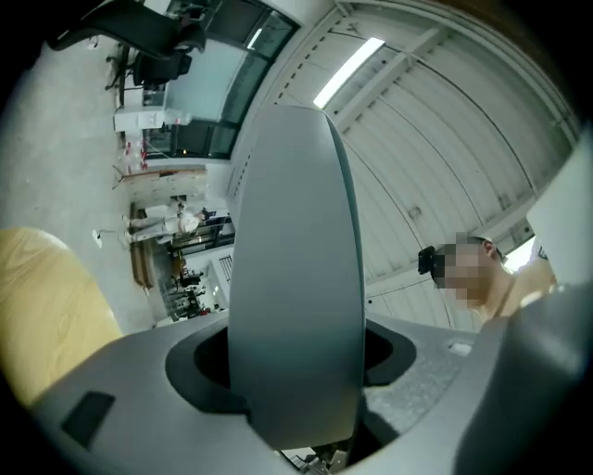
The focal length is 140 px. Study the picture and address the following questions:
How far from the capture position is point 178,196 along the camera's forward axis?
294.0cm

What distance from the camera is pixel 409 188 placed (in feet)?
4.370

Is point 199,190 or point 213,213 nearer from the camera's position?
point 199,190

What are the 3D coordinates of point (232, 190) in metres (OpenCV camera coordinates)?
(-2.172, -1.580, 4.418)

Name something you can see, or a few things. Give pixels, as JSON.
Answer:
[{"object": "table", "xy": [46, 307]}, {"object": "folder", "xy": [292, 279]}]

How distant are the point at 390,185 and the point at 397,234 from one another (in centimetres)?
61.8

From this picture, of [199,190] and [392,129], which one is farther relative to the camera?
[199,190]

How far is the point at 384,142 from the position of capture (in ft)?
4.500

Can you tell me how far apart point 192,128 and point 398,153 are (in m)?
4.138

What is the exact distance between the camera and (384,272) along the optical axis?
1731mm

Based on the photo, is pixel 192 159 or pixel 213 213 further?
pixel 213 213

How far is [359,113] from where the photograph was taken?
4.733 feet

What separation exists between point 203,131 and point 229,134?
2.280 feet

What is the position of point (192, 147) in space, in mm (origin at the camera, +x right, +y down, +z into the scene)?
(-2686, -2312, 2780)

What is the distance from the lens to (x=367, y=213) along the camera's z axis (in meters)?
1.755

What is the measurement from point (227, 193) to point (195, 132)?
2262 mm

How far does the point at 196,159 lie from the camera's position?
3.022 metres

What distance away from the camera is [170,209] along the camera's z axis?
3.040 meters
